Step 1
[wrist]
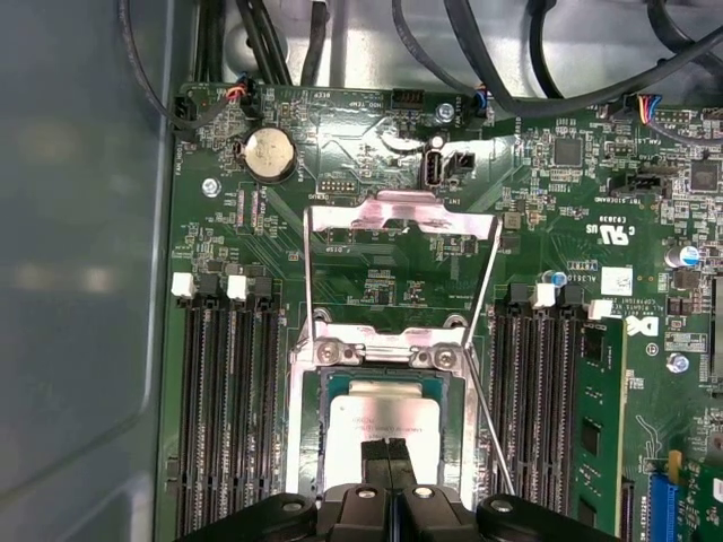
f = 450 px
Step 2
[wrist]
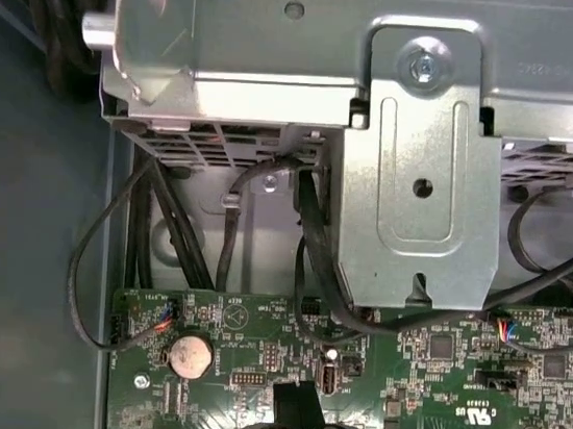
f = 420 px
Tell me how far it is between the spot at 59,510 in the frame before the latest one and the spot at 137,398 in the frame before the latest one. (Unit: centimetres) 4.6
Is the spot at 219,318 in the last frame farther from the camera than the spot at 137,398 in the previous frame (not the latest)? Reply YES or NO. YES
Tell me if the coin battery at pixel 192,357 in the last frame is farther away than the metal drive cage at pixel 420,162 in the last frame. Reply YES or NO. YES
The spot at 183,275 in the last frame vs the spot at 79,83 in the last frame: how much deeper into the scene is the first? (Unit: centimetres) 7.4
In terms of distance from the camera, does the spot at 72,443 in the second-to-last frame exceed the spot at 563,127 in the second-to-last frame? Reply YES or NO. NO
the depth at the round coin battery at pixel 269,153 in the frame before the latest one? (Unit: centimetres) 17.8
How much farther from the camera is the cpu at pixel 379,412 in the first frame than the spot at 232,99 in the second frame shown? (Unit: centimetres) 4.8
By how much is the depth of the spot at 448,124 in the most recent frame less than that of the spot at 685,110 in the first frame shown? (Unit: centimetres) 6.0
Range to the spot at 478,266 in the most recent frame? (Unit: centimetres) 12.4
